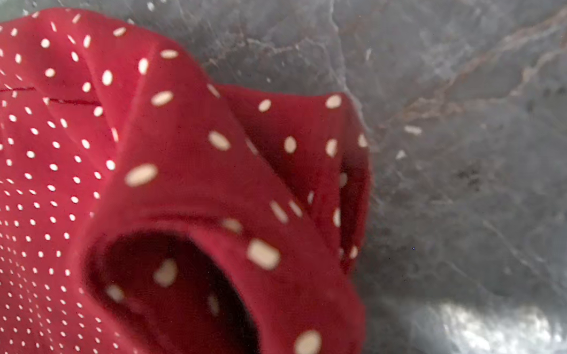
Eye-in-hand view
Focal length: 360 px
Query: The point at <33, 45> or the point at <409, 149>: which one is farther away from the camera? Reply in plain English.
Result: My answer is the point at <33, 45>.
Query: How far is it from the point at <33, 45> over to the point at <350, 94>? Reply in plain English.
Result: I'd say 131 mm.
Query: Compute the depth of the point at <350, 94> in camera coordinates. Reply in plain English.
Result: 99 mm.
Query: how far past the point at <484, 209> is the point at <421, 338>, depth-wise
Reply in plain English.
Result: Just about 21 mm.
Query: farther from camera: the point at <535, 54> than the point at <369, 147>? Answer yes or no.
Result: No
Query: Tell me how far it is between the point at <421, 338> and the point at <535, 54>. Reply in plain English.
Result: Roughly 79 mm.
